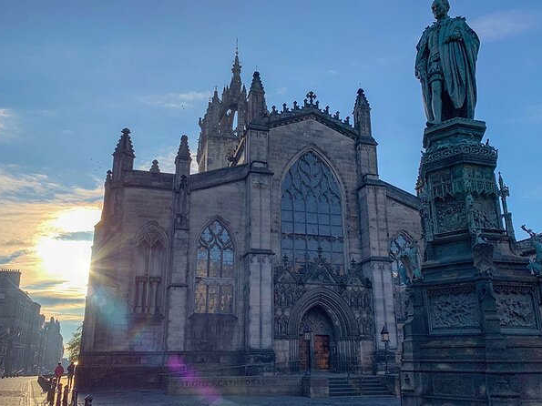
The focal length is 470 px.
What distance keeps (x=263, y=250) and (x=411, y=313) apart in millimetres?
18368

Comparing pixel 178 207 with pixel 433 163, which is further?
pixel 178 207

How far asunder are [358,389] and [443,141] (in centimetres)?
1616

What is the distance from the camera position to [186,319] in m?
25.7

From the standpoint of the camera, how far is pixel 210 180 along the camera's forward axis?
2844cm

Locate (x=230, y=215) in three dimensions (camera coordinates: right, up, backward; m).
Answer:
(-2.44, -0.75, -28.39)

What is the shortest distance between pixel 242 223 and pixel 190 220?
10.4 feet

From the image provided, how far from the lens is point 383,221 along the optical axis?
1177 inches

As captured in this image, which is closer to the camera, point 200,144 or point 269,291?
point 269,291

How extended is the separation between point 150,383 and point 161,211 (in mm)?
9387

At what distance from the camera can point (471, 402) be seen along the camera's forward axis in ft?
24.0

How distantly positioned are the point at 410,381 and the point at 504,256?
276cm

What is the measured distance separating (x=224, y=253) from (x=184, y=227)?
2.96 m

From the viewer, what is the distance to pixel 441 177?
9.09m

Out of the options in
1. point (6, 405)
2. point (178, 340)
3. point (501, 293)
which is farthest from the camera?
point (178, 340)

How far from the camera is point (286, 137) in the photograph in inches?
1210

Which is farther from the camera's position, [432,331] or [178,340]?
[178,340]

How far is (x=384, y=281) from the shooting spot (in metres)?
28.5

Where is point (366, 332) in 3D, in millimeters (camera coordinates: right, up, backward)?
(5651, -7680, -27710)

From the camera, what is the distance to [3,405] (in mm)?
17645

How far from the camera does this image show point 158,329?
25366mm

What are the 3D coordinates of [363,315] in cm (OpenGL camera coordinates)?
(548, -671, -2793)

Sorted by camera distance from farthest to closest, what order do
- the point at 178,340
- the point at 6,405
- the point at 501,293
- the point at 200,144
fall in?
the point at 200,144 > the point at 178,340 > the point at 6,405 > the point at 501,293
